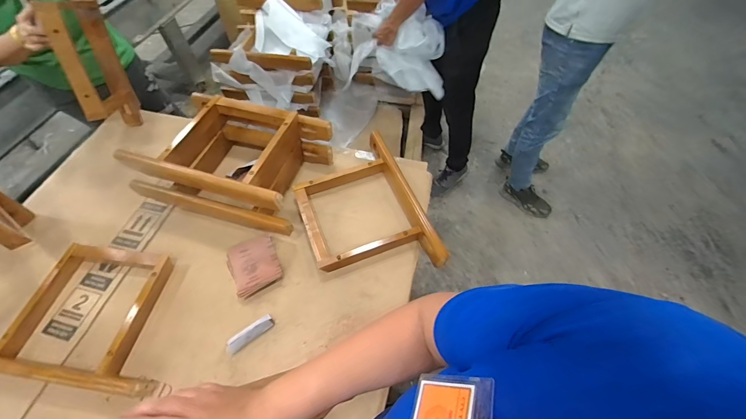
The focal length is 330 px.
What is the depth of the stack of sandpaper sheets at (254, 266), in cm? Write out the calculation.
Edges: (246, 240), (262, 289)
True size ≈ 13.9 cm
Size in the image = √((262 - 246)² + (289 - 240)²) = 52 px
Distance from the camera = focal length × true size / size in the image = 330 × 13.9 / 52 = 88.2 cm
